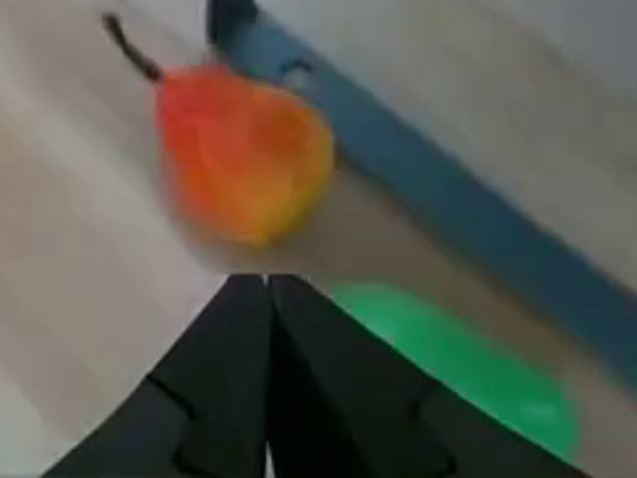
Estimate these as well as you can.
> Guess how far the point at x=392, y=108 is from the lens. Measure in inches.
Depth: 7.3 inches.
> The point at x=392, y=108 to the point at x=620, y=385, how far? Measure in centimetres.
About 7.0 centimetres apart.
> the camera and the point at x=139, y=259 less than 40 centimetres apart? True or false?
True
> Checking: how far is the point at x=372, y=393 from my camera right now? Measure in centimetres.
Estimated at 7.5 centimetres.
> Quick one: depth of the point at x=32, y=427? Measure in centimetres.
Approximately 15.6 centimetres.
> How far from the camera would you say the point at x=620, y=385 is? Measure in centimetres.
Roughly 17.5 centimetres.
